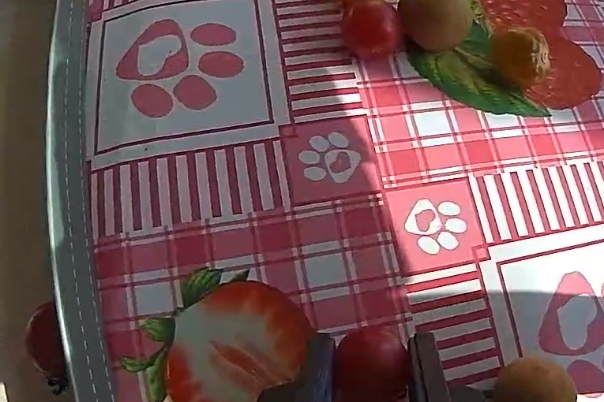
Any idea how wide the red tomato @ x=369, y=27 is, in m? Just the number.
0.020

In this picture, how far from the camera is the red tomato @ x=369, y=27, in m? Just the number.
0.159

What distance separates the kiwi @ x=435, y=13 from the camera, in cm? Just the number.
16.0

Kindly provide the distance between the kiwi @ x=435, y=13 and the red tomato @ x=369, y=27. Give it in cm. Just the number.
2.4

